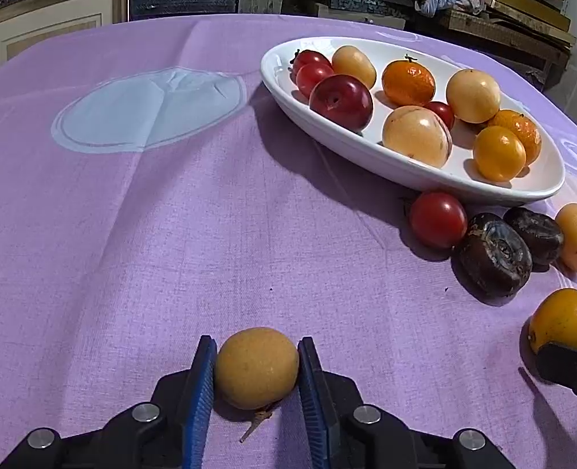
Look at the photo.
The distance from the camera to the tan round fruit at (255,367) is 103 millimetres.
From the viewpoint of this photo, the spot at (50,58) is 384 millimetres away.
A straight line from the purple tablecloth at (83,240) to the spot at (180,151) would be 89 millimetres long.
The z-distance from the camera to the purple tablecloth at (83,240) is 158 millimetres.
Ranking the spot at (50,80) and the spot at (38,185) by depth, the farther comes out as the spot at (50,80).
